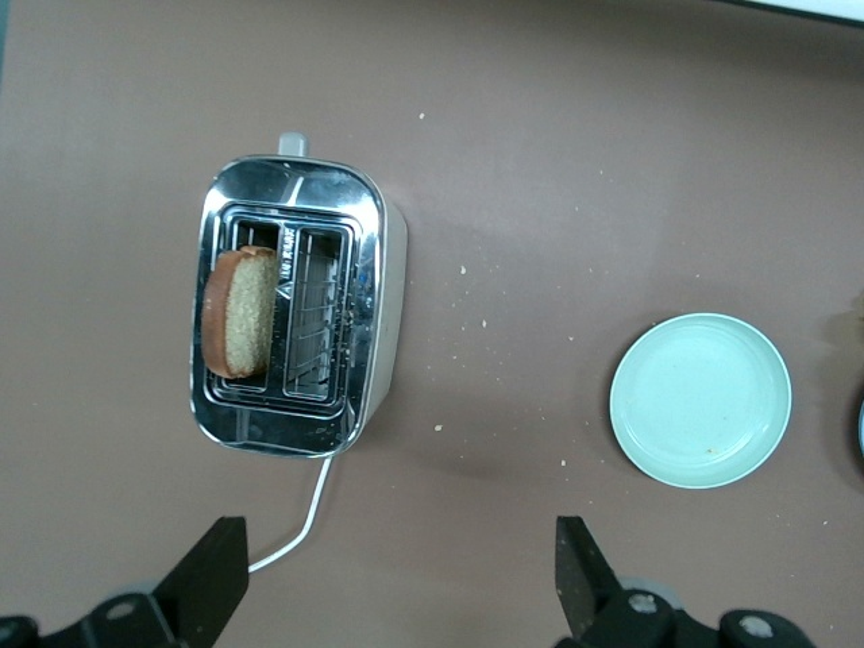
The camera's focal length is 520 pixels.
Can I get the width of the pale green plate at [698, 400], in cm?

about 20.0cm

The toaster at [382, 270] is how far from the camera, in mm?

about 425mm

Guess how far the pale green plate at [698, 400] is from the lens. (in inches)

about 23.3in

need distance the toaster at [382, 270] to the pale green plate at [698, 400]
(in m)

about 0.402m

